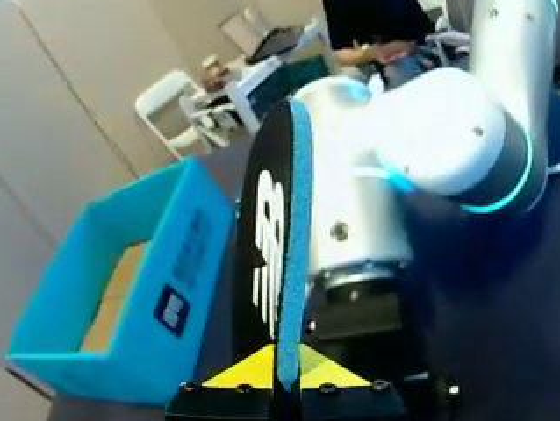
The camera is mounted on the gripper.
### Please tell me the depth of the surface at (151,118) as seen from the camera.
about 232.9 cm

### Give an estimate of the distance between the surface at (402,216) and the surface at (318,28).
about 178.8 cm

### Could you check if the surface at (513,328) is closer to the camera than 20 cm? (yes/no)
no

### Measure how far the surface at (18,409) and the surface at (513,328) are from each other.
about 172.8 cm

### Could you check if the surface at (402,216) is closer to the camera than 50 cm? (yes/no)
yes

